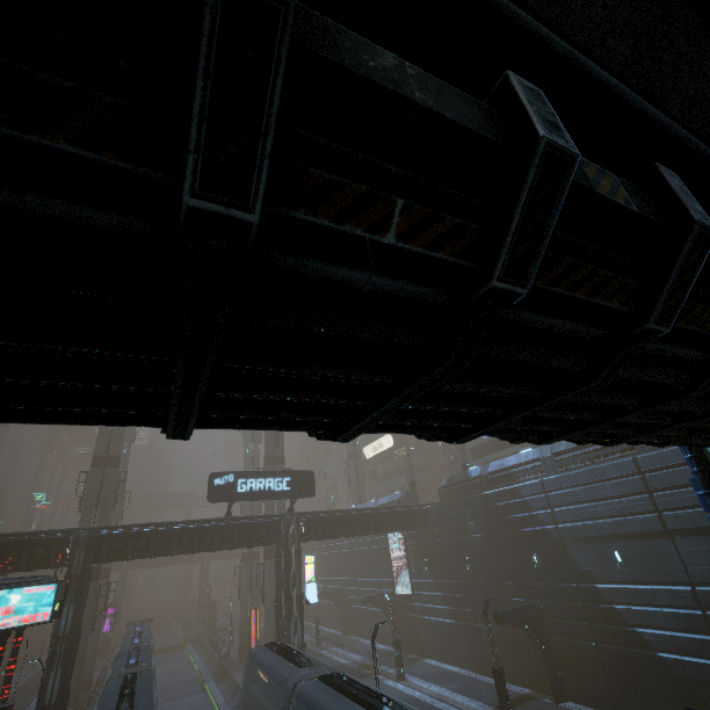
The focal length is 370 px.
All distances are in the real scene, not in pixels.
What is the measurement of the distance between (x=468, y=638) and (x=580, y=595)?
456 inches

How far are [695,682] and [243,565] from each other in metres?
40.6

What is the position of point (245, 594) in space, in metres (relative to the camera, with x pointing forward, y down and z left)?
(42.47, 27.68, 12.64)

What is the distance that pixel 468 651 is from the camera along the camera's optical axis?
93.6 ft

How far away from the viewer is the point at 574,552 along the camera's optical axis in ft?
73.0

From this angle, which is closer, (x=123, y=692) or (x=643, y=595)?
(x=123, y=692)

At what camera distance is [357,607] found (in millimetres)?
43498

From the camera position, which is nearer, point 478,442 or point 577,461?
point 577,461

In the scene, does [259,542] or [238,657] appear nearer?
[259,542]

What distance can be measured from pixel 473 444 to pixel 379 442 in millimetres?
23730

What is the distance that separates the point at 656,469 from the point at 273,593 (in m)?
32.3

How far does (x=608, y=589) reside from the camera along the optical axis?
20.2 meters

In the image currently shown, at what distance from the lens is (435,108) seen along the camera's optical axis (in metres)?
1.53

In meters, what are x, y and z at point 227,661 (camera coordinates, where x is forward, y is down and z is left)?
(39.02, 32.61, 13.48)

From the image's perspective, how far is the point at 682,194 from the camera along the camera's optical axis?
229cm

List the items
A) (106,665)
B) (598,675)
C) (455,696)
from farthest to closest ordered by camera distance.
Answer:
(106,665)
(455,696)
(598,675)

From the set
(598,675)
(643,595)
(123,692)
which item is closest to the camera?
(123,692)

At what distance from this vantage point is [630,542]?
19.7 meters

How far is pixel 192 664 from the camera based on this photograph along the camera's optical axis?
4409cm

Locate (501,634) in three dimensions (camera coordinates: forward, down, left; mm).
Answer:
(25807, 19552, -10245)

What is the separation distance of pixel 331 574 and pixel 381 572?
14228 mm

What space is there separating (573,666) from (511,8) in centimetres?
3043

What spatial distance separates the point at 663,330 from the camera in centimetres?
241
